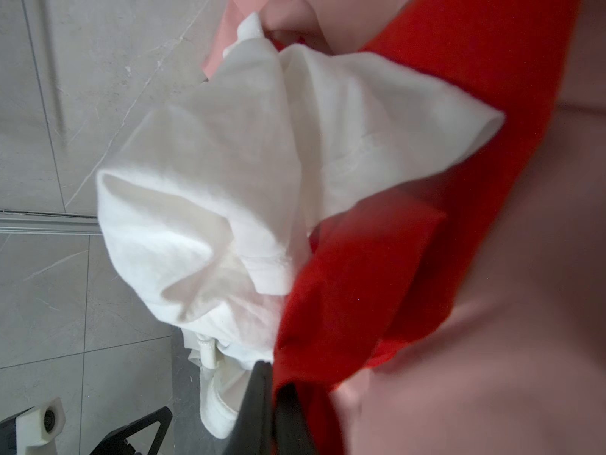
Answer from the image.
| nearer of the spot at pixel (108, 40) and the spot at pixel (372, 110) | the spot at pixel (372, 110) |
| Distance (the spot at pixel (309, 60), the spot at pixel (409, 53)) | 41 millimetres |
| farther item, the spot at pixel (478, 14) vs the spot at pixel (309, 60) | the spot at pixel (309, 60) |
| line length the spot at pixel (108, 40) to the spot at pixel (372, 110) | 285 millimetres |
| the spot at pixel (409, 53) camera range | 107 millimetres |
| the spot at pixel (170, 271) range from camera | 114 millimetres |
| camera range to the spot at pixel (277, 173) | 97 millimetres |
